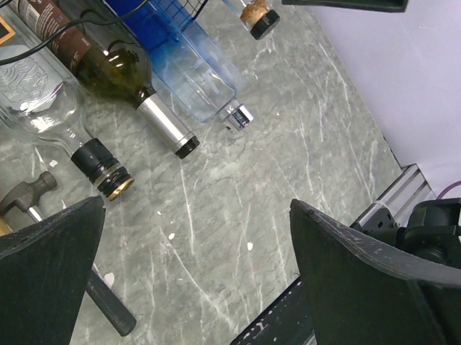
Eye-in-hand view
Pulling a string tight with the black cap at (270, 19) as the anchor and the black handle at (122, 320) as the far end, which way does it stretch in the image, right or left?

left

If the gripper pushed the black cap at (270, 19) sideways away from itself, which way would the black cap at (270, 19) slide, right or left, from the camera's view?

right

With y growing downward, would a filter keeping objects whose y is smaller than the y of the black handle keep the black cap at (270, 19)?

yes

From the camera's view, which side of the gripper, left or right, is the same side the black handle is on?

left

